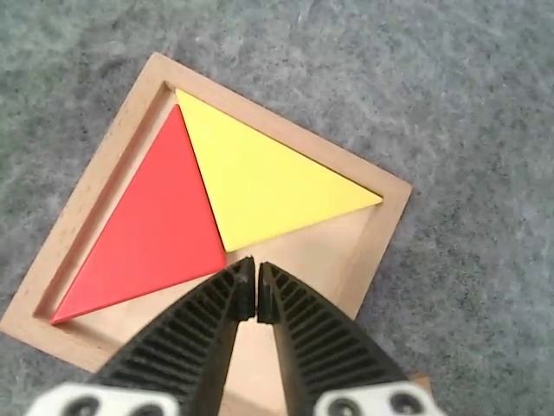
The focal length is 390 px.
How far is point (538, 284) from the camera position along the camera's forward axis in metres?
0.176

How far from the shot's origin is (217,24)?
170mm

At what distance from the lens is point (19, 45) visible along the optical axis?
0.161 meters

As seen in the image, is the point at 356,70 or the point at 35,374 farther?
the point at 356,70

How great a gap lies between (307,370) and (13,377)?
12.7 cm

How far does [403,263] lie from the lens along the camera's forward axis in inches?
6.74

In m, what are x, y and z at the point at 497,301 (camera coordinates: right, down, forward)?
(0.099, 0.043, 0.174)

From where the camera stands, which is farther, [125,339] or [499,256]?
[499,256]

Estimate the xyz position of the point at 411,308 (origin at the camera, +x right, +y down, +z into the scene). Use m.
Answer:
(0.060, 0.045, 0.170)

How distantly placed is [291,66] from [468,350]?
0.145 m

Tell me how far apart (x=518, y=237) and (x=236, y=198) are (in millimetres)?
128

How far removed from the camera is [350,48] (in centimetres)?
17.5

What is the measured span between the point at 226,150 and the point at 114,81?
55mm

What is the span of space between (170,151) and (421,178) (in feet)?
0.355

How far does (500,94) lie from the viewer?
0.181 m

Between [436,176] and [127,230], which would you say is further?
[436,176]

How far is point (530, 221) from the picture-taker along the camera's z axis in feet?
0.584

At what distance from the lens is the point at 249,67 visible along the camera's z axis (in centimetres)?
17.0

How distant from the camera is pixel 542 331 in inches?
6.87

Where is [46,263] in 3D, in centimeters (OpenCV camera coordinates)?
(-8.4, 2.2, 14.7)

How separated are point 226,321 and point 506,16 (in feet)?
0.623
